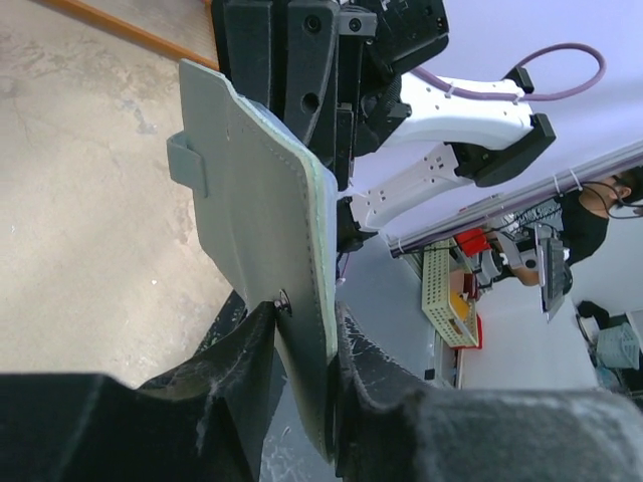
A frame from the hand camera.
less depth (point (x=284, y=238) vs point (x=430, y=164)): point (x=284, y=238)
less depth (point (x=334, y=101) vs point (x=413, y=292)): point (x=334, y=101)
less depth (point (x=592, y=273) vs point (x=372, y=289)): point (x=372, y=289)
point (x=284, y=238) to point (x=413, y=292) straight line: 39.3 in
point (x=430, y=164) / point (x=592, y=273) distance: 117.4 in
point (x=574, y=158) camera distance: 32.0 in
